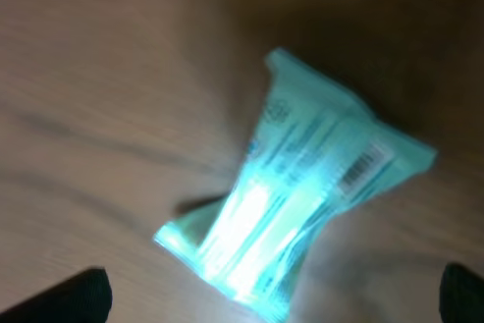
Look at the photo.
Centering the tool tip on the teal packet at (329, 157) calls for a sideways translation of 30 mm right.
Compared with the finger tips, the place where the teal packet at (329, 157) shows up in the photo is higher.
